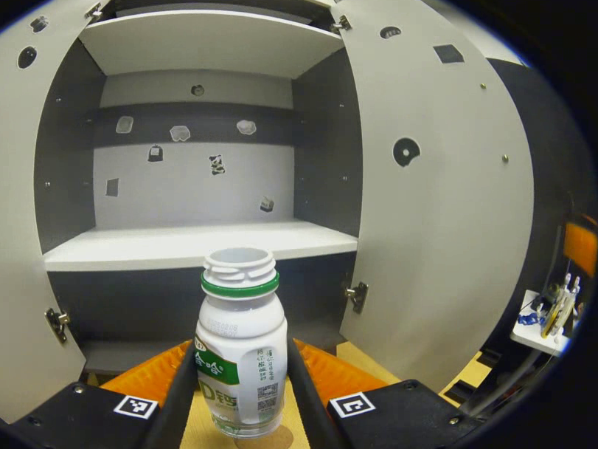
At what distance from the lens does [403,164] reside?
28.7 centimetres

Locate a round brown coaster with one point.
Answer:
(264,441)

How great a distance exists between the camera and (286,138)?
584mm

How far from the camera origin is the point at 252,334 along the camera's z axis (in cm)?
9.2

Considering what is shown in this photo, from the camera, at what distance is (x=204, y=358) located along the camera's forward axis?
0.314 feet

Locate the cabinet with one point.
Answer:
(208, 46)

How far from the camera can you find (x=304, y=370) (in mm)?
100

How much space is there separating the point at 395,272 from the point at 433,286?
67 millimetres

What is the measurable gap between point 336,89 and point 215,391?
523mm

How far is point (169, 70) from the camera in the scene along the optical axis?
15.64 inches

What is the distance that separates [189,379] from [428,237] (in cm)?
28.5

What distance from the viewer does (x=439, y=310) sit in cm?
23.5

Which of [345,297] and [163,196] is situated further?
[163,196]

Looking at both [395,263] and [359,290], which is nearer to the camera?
[395,263]

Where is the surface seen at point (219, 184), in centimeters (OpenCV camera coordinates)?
(-18.4, -10.8, 52.6)

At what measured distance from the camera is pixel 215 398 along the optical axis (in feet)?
0.33

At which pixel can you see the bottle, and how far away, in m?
[240,349], 0.089 m

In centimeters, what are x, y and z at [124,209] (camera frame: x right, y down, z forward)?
(-38.8, -4.4, 42.4)

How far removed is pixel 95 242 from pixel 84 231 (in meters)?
0.12
